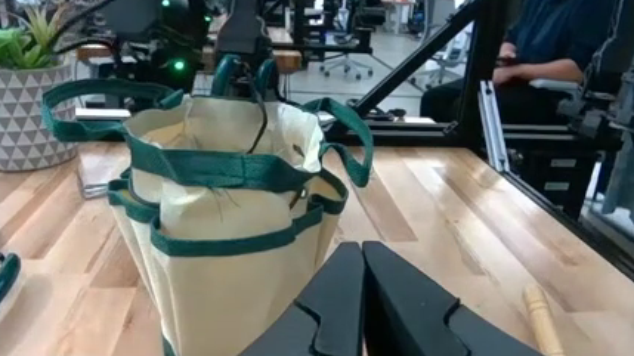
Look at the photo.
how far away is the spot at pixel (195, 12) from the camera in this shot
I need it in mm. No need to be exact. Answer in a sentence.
It's 513 millimetres away.
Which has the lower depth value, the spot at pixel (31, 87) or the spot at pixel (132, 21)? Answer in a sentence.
The nearer one is the spot at pixel (132, 21).
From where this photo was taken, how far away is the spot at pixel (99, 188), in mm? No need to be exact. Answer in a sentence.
I'd say 572 millimetres.
